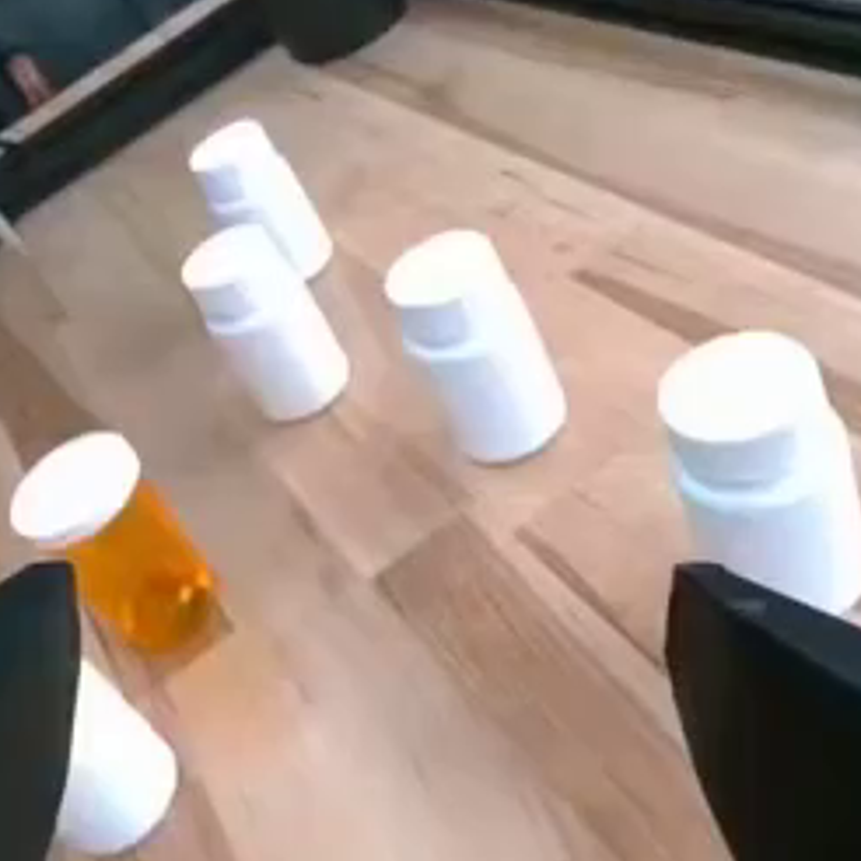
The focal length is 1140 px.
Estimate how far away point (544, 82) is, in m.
0.56
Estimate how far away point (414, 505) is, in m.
0.39
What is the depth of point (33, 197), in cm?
76.1
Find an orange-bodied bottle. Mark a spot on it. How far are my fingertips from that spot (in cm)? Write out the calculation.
Where the fingertips would meet: pixel (392, 606), depth ~ 10.9 cm
Orange-bodied bottle: pixel (96, 516), depth ~ 35.0 cm
Forward = object depth - fingertip depth = 35.0 - 10.9 = 24.1 cm
Right of the fingertips ~ -6.8 cm
Down from the fingertips ~ 1.3 cm
Distance = sqrt(forward**2 + right**2 + down**2) = sqrt(24.1**2 + (-6.8)**2 + 1.3**2) = 25.1 cm
